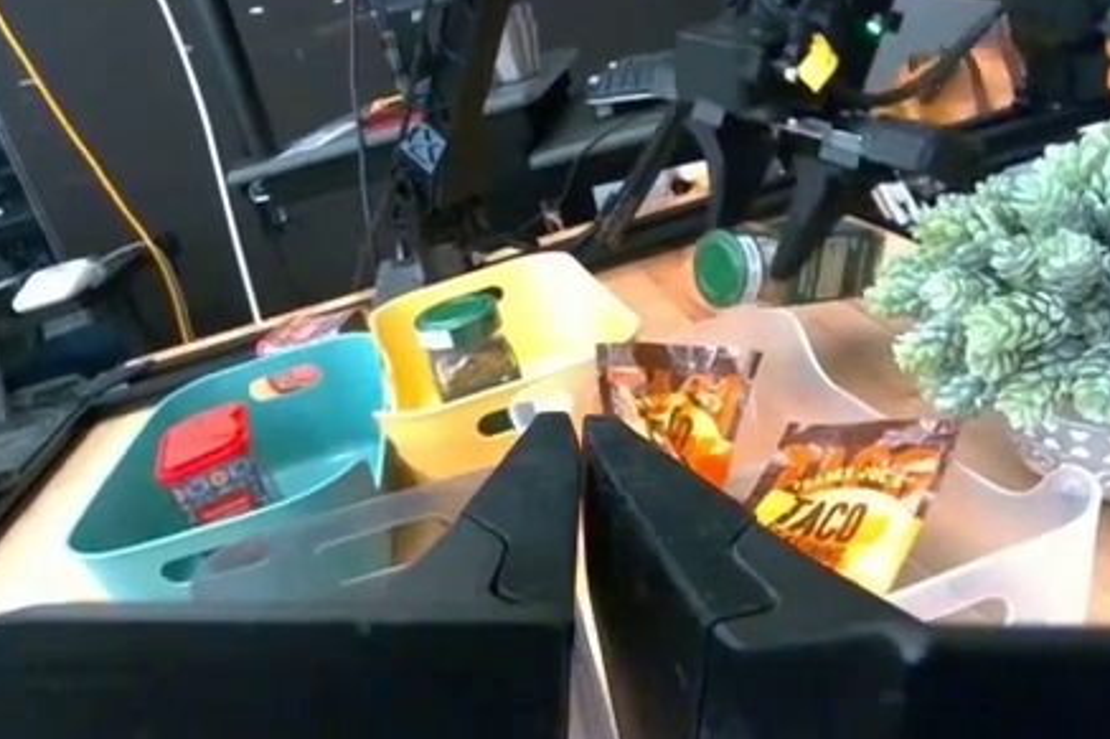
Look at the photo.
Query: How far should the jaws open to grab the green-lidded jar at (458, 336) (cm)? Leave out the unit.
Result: 3.8
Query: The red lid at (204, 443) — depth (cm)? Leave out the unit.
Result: 42.0
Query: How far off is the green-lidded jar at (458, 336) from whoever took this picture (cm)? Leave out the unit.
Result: 40.9
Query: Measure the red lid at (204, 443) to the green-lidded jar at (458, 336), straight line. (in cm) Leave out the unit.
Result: 14.2
